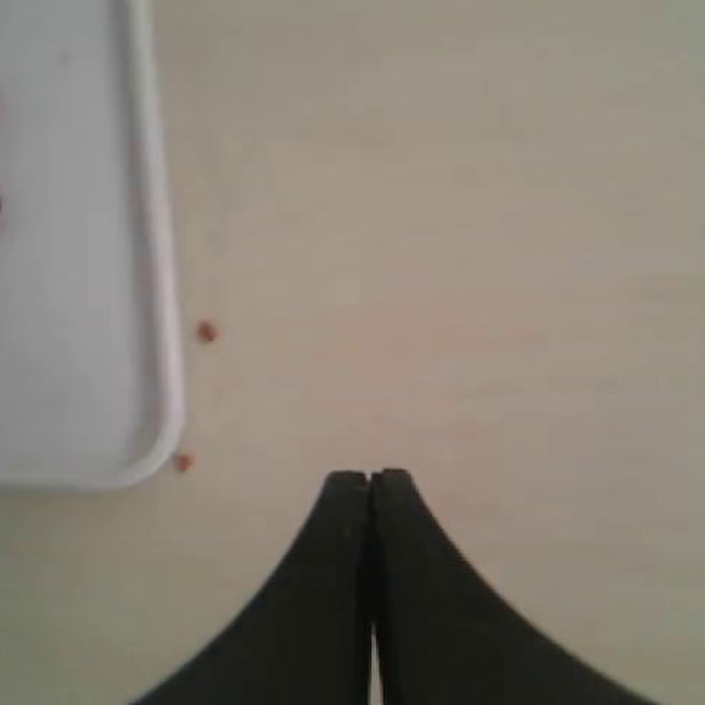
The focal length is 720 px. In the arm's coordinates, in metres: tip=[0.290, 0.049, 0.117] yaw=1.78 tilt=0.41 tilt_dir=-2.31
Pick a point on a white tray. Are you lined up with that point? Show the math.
White tray: pixel (60, 307)
Where the gripper would land: (446, 413)
Gap right in the picture ≈ -0.150 m
Gap up in the picture ≈ 0.032 m
Picture right, in the arm's axes = (cos(yaw), sin(yaw)) = (cos(1.78), sin(1.78)) = (-0.208, 0.978)
Picture up, in the arm's axes = (-sin(yaw), cos(yaw)) = (-0.978, -0.208)
Move = gap right × picture right + gap up × picture up = -0.150 × (-0.208, 0.978) + 0.032 × (-0.978, -0.208) = (0.000, -0.153) m
Target = tip + move = (0.290, 0.049) + (0.000, -0.153) = (0.290, -0.104) m
Length of the move = √(0.000² + (-0.153)²) = 0.153 m
Lined up (within 0.02 m)? 0.153 ≥ 0.02, so no
